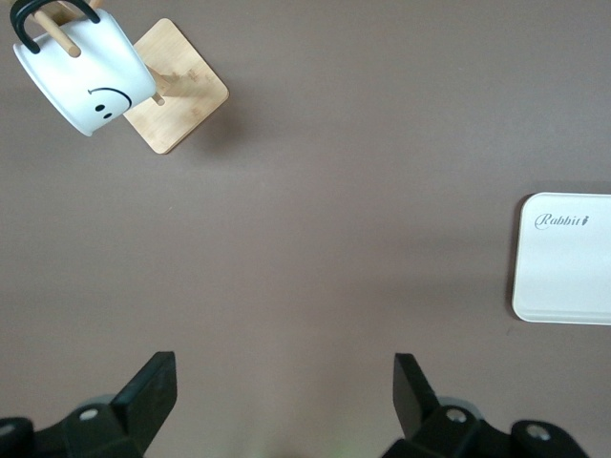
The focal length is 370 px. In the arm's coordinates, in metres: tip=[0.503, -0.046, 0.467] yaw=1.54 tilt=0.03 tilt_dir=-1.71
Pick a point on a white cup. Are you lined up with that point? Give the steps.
White cup: pixel (92, 88)
Going straight down, the gripper lands at: (312, 246)
Gap right in the picture ≈ -0.191 m
Gap up in the picture ≈ 0.182 m
Picture right, in the arm's axes = (cos(yaw), sin(yaw)) = (cos(1.54), sin(1.54)) = (0.031, 1.000)
Picture up, in the arm's axes = (-sin(yaw), cos(yaw)) = (-1.000, 0.031)
Move = gap right × picture right + gap up × picture up = -0.191 × (0.031, 1.000) + 0.182 × (-1.000, 0.031) = (-0.188, -0.185) m
Target = tip + move = (0.503, -0.046) + (-0.188, -0.185) = (0.315, -0.231) m
Length of the move = √((-0.188)² + (-0.185)²) = 0.264 m
Lined up (within 0.02 m)? 0.264 ≥ 0.02, so no
